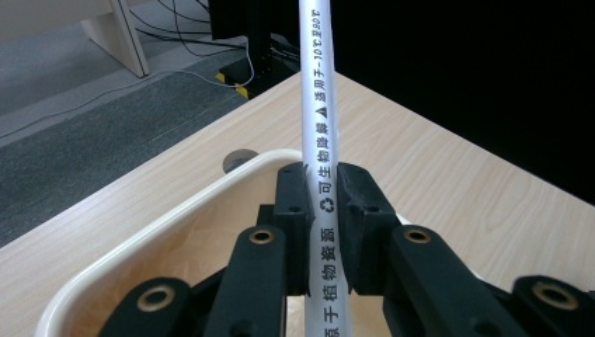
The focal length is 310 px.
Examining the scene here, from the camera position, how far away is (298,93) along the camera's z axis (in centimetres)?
46.8

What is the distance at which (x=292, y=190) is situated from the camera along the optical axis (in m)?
0.089

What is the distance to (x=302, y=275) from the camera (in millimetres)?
81

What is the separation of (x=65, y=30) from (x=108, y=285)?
7.090 feet

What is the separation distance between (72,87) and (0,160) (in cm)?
45.5

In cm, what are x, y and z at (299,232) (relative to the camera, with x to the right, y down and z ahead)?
(0.0, 1.6, 7.8)

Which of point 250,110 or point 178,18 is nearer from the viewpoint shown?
point 250,110

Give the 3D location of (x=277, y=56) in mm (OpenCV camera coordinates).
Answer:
(-104, -569, 1546)

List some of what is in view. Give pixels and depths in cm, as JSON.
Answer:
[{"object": "white tube", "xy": [319, 141], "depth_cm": 11.2}]

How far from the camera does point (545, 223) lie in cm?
34.6

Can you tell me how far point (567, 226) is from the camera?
1.135 feet

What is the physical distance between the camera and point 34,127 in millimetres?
1235

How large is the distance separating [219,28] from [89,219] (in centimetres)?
135.8

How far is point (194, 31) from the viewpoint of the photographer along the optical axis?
1.787 m

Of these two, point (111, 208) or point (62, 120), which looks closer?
point (111, 208)

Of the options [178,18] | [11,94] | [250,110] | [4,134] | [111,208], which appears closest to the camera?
[111,208]

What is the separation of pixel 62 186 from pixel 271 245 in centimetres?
129.2

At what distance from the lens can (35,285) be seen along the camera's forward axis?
0.267 metres
